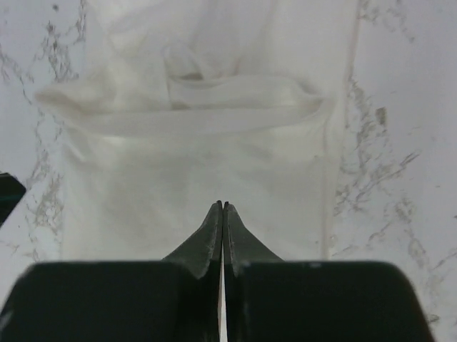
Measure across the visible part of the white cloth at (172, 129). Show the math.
True size ≈ 24.8 cm
Edges: (66, 129), (343, 129)
Apparent size = 343 − 66 = 277 px
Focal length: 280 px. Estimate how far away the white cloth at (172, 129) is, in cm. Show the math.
Depth = focal length × true size ÷ apparent size = 280 × 24.8 ÷ 277 = 25.1 cm
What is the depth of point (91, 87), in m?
0.251
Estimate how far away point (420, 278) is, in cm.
21.5
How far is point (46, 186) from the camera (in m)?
0.267
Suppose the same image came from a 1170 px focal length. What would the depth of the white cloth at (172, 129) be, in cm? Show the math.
Depth = focal length × true size ÷ apparent size = 1170 × 24.8 ÷ 277 = 104.8 cm
